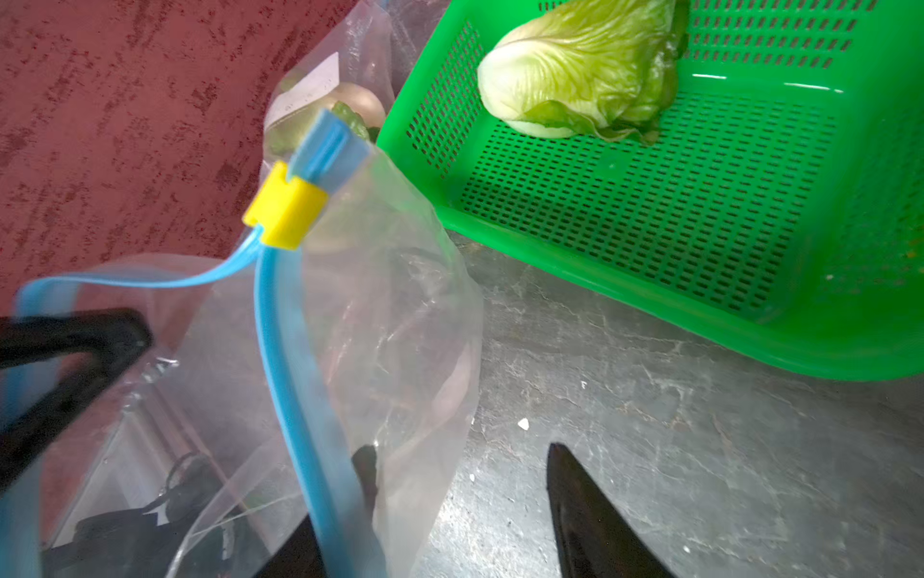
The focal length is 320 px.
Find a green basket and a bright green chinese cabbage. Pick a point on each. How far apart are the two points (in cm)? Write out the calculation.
Green basket: pixel (749, 227), depth ≈ 25.2 cm
Bright green chinese cabbage: pixel (579, 73), depth ≈ 25.3 cm
Offset in the image plane ≈ 17.4 cm
Depth offset = 25.3 - 25.2 = 0.1 cm
Straight-line distance = √(offset in the image plane² + depth offset²) = √(17.4² + 0.1²) = 17.4 cm
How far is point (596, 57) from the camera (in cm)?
24.3
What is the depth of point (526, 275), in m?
0.316
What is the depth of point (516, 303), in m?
0.312
